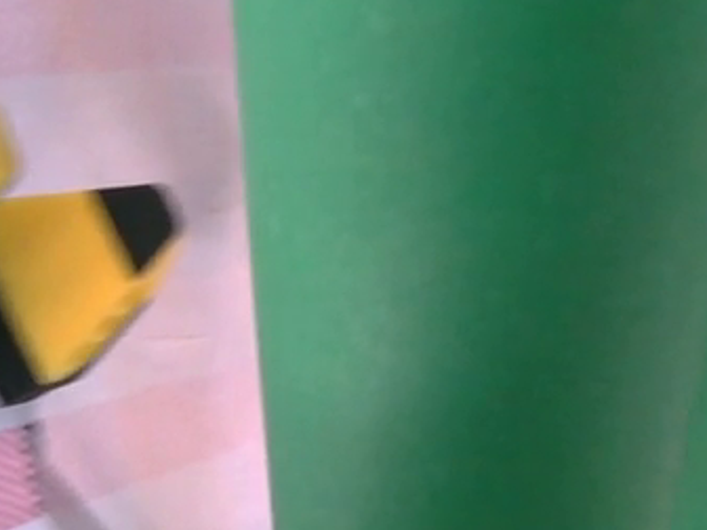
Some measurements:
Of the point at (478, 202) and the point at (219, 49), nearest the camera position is the point at (478, 202).
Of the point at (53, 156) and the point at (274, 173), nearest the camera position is the point at (274, 173).
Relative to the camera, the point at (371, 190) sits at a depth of 1.6 in.
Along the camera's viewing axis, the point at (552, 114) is 1.5 in out.
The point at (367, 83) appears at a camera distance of 1.6 in.
